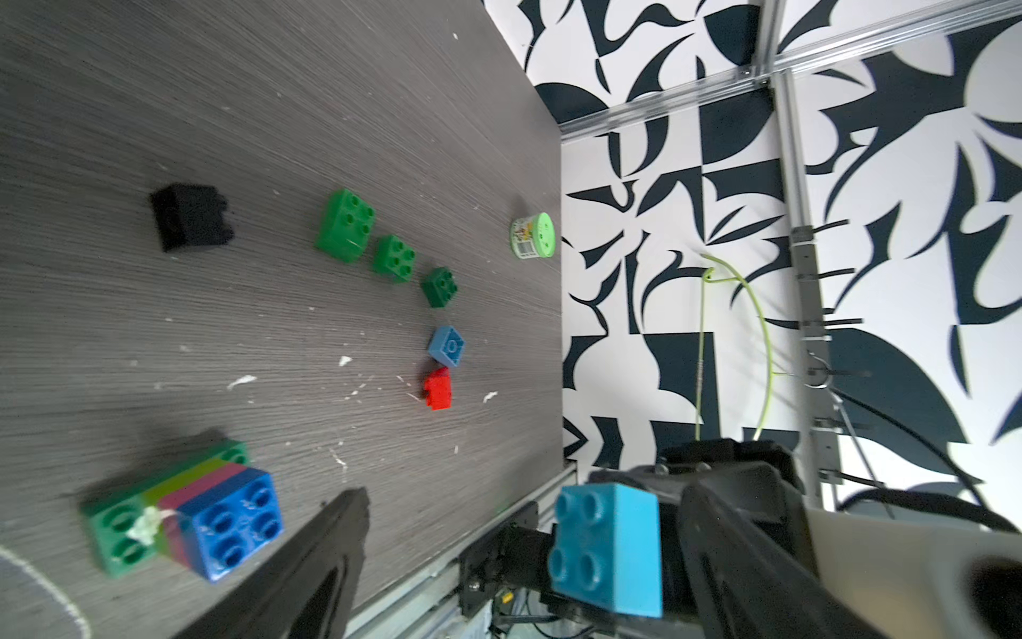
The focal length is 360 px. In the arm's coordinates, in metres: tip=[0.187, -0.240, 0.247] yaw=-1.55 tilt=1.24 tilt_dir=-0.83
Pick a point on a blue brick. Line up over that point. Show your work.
Blue brick: at (604, 555)
Spot straight below the gripper: (129, 451)
Error right in the picture ≈ 0.023 m
Error up in the picture ≈ -0.015 m
Picture right, in the arm's axes = (cos(yaw), sin(yaw)) = (cos(-1.55), sin(-1.55)) = (0.021, -1.000)
Picture up, in the arm's axes = (-sin(yaw), cos(yaw)) = (1.000, 0.021)
Move = error right · picture right + error up · picture up = 0.023 · (0.021, -1.000) + (-0.015) · (1.000, 0.021) = (-0.015, -0.023) m
Goal = tip + move = (0.187, -0.240) + (-0.015, -0.023) = (0.172, -0.263) m
Length of the move = √((-0.015)² + (-0.023)²) = 0.027 m
Lined up before moving (within 0.02 m)? 0.027 ≥ 0.02, so no
